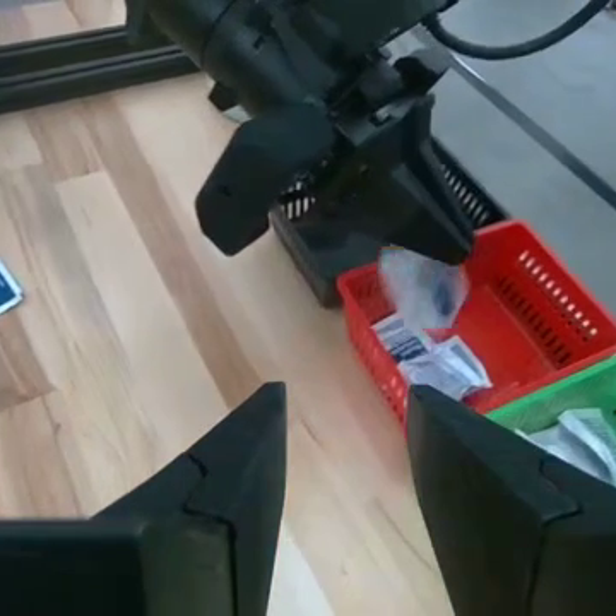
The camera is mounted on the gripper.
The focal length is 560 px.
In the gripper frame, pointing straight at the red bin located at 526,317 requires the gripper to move down.
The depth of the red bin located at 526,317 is 39.9 centimetres.
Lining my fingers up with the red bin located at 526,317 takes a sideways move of 15.5 centimetres right.
